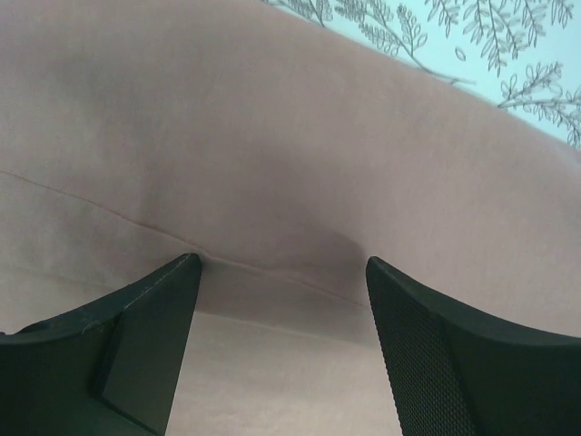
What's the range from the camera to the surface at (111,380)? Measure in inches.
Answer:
about 3 inches
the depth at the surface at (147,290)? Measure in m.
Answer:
about 0.10 meters
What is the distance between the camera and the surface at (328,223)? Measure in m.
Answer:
about 0.16 meters
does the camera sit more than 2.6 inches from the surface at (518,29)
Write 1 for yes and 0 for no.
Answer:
1
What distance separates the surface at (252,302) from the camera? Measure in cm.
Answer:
about 17 centimeters
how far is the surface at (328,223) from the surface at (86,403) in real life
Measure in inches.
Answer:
about 4 inches
